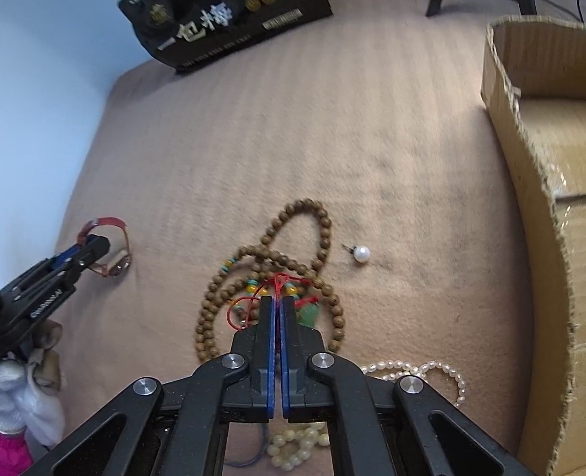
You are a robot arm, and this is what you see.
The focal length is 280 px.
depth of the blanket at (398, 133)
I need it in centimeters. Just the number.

17.3

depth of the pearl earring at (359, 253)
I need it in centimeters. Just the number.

15.6

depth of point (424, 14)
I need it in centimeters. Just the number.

19.7

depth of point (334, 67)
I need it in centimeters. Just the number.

21.9

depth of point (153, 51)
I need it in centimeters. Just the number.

28.4

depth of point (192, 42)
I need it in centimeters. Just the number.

27.9

